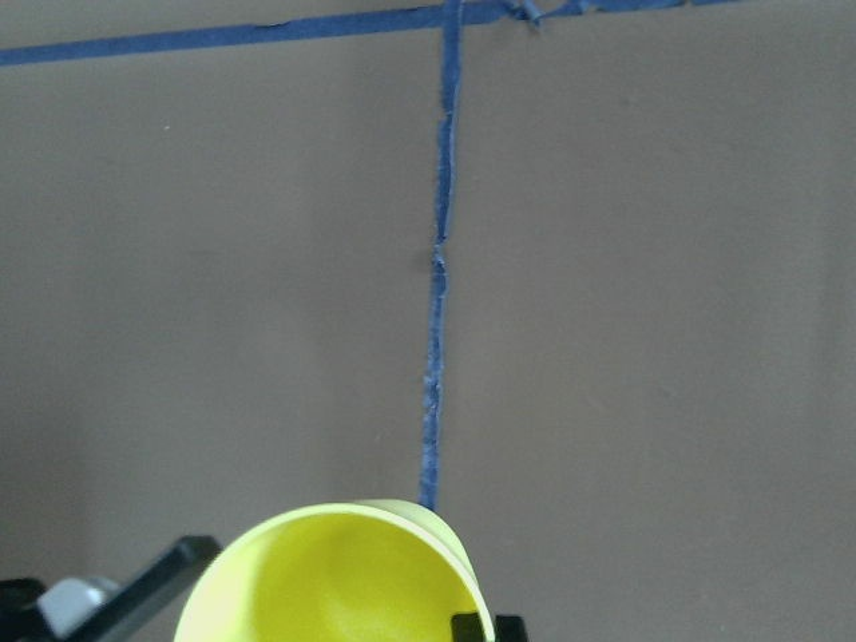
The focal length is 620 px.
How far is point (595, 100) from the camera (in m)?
0.27
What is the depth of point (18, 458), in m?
0.41
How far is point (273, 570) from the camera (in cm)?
18.4
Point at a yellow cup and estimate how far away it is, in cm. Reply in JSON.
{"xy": [372, 571], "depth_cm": 20.0}
